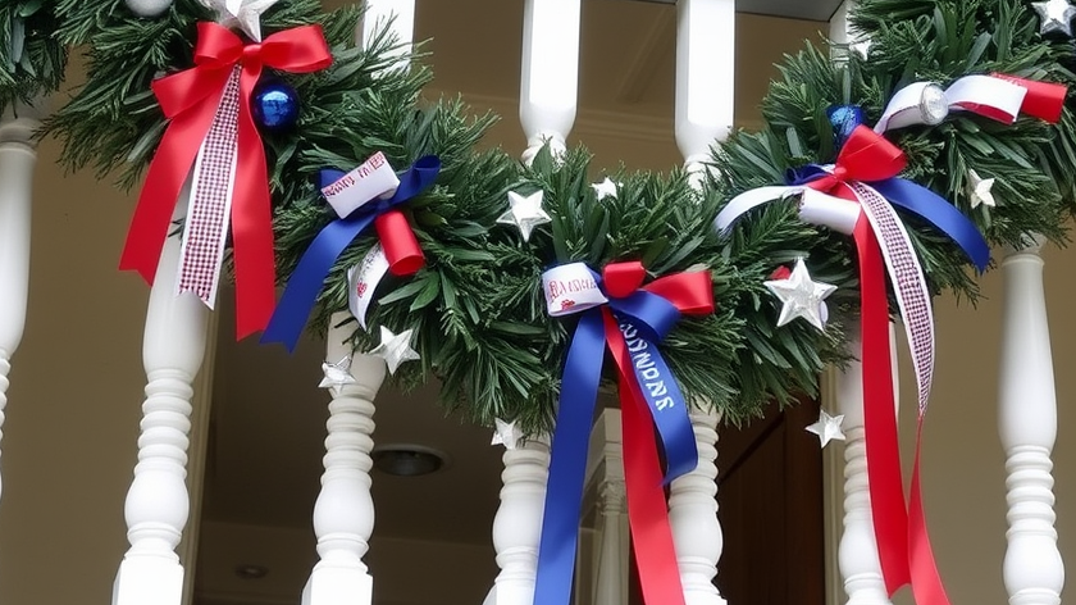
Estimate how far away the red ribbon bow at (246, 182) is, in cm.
155.3
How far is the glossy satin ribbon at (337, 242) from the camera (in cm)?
152.9
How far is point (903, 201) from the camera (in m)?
1.67
